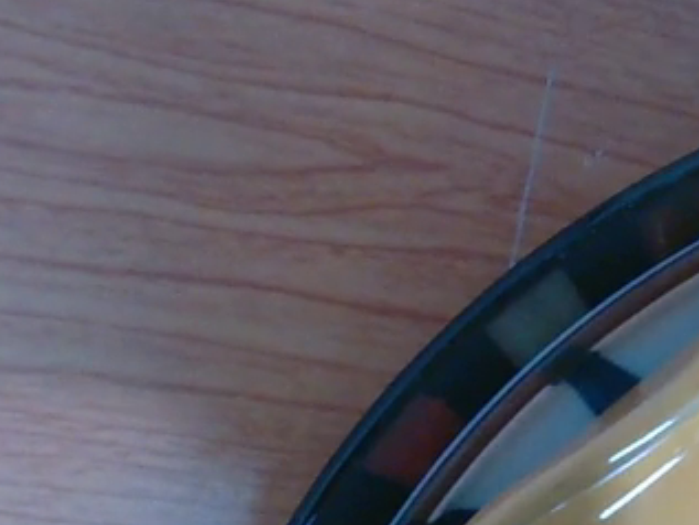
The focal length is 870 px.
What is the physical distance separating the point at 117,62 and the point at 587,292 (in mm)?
70

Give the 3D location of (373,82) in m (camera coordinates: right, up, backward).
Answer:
(0.004, 0.025, -0.124)

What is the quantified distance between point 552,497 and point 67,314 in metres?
0.073

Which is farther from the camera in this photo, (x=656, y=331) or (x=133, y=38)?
(x=133, y=38)

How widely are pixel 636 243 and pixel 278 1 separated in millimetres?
59

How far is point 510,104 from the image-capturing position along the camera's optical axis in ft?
0.409

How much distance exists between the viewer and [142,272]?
12.6cm

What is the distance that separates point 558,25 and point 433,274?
0.130 feet

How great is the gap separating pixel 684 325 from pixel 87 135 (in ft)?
0.270

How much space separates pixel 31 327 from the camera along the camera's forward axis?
0.127 metres

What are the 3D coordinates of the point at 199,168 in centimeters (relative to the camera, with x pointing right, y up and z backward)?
(-2.0, 1.3, -12.5)

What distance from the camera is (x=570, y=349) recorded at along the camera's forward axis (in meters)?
0.096

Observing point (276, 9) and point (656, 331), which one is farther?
point (276, 9)

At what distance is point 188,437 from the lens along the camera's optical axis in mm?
129

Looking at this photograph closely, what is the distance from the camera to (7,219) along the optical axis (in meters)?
0.125

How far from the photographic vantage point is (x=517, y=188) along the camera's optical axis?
0.413 ft

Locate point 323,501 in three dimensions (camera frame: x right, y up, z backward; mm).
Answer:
(-3, -28, -99)

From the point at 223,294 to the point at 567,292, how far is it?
5.2cm

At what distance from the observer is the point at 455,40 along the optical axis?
0.124 meters

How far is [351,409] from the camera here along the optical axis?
0.423 ft

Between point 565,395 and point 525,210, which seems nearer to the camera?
point 565,395
